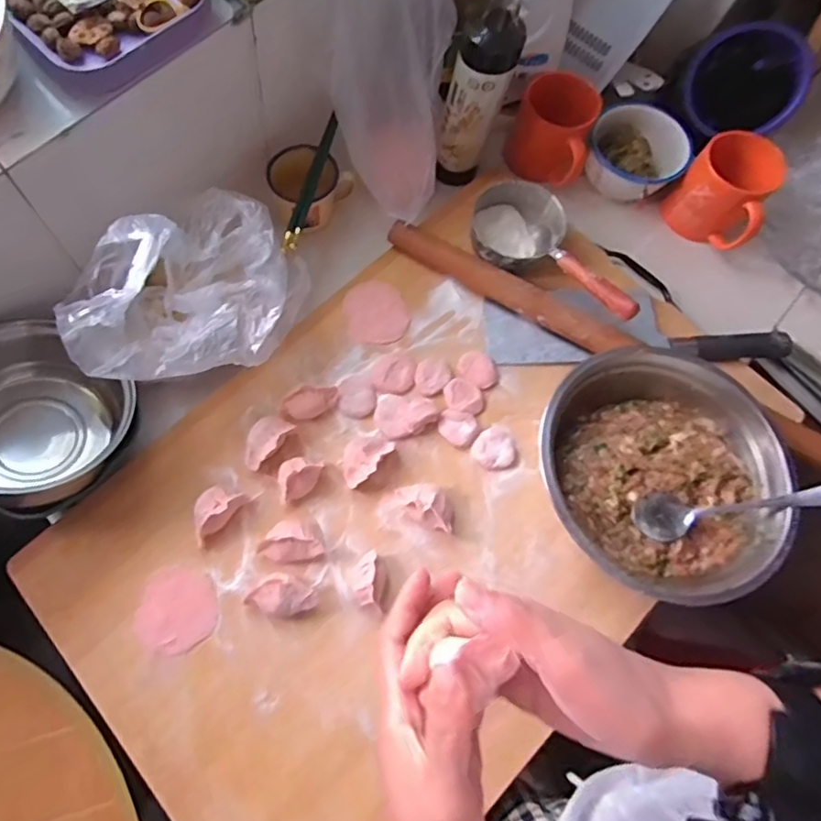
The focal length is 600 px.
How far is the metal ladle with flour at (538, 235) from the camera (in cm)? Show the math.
Opposite edges: (470, 234), (638, 307)
Real size ≈ 18.6 cm
Size in pixels = √((638 − 470)² + (307 − 234)²) = 183 px
Distance = focal length × real size ÷ size in pixels = 600 × 18.6 ÷ 183 = 61.0 cm
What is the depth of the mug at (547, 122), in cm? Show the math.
Opposite edges: (571, 73), (536, 183)
Real size ≈ 13.3 cm
Size in pixels = √((571 − 536)² + (183 − 73)²) = 115 px
Distance = focal length × real size ÷ size in pixels = 600 × 13.3 ÷ 115 = 69.4 cm
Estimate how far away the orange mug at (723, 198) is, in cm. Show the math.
Opposite edges: (767, 138), (690, 241)
Real size ≈ 14.3 cm
Size in pixels = √((767 − 690)² + (241 − 138)²) = 129 px
Distance = focal length × real size ÷ size in pixels = 600 × 14.3 ÷ 129 = 66.5 cm
